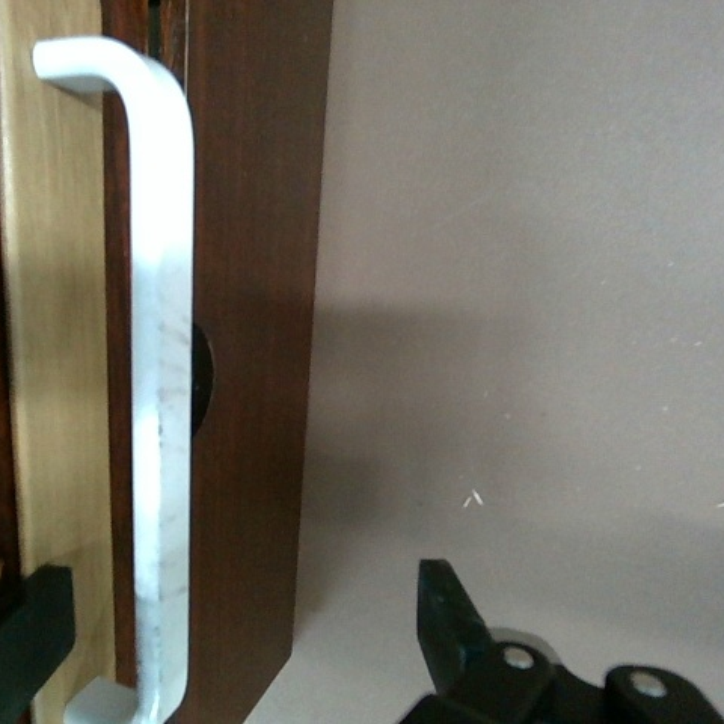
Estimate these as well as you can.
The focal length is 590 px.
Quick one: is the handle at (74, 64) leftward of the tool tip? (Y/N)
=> Y
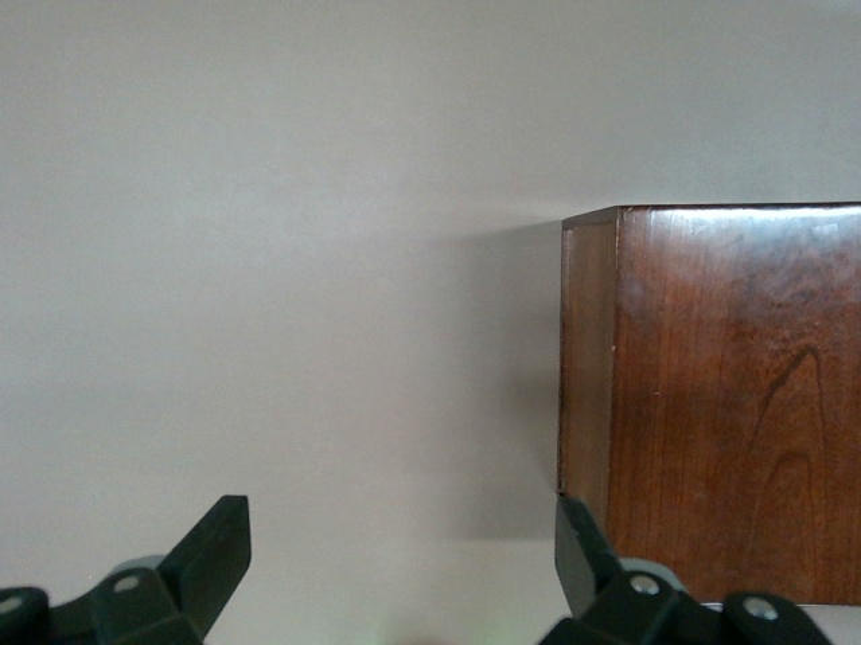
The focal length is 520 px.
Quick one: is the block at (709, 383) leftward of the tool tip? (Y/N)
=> N
